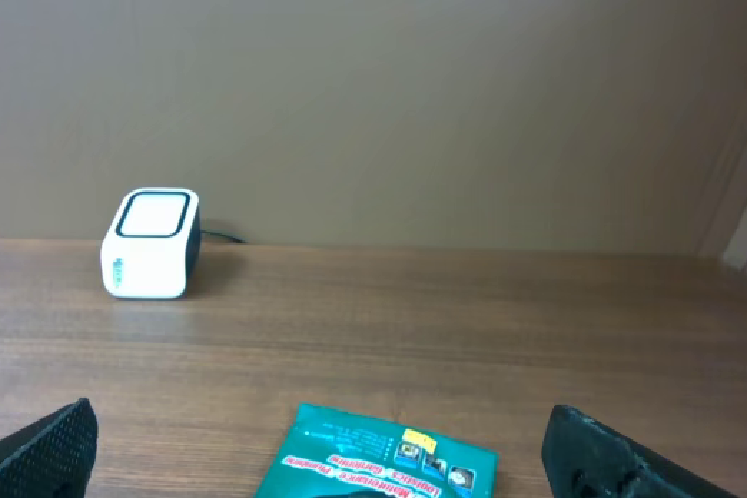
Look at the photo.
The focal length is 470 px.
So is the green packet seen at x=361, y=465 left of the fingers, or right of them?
Hmm, right.
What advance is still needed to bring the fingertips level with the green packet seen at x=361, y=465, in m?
Close to 0.131 metres.
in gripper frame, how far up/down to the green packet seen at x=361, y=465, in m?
Shift 0.162 metres down.
